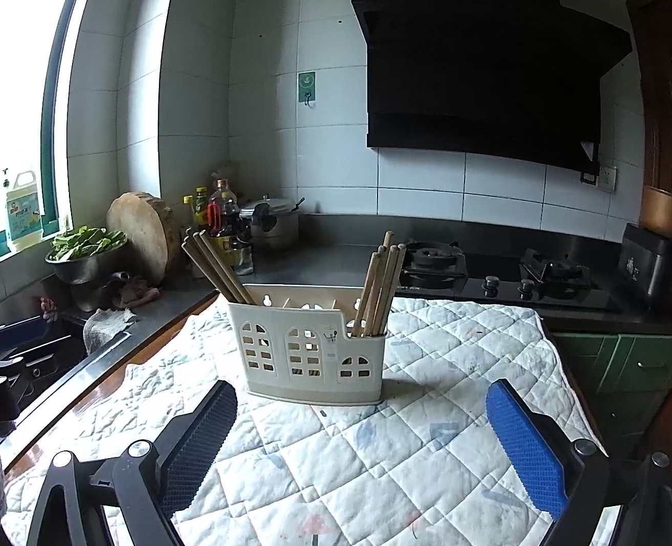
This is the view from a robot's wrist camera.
Not the pixel distance, the real one: how far is the chopsticks at (378, 288) from the holder at (309, 351)?
about 127 millimetres
distance camera the holder at (309, 351)
about 359 millimetres
what's the real distance the surface at (562, 109) to the surface at (287, 445)
about 1240 millimetres
How far does the surface at (507, 349) lie from the point of view of this shot?
about 469 millimetres
i need the depth for the chopsticks at (378, 288)
about 288 millimetres
So how far away from us is the surface at (370, 95) in this picture?
about 966 millimetres
ok so the surface at (550, 381) and the surface at (455, 340), which one is further away from the camera in this shot
the surface at (455, 340)
Let me know the depth of the surface at (393, 217).
about 1152 millimetres
